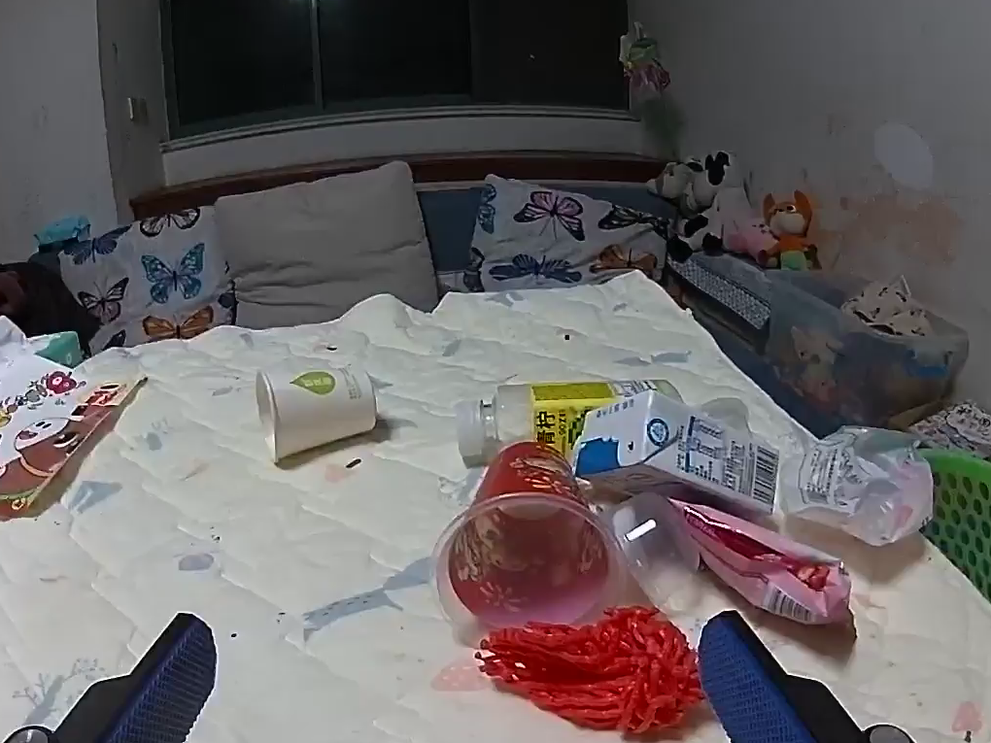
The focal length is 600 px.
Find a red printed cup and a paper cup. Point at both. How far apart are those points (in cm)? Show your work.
Red printed cup: pixel (526, 554), depth ≈ 30.9 cm
Paper cup: pixel (304, 405), depth ≈ 43.2 cm
Gap in the image plane ≈ 17.1 cm
Depth gap = 43.2 - 30.9 = 12.3 cm
Distance = sqrt(gap in the image plane^2 + depth gap^2) = sqrt(17.1^2 + 12.3^2) = 21.1 cm
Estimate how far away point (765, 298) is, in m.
1.33
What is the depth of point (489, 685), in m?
0.27
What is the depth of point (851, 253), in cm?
121.9
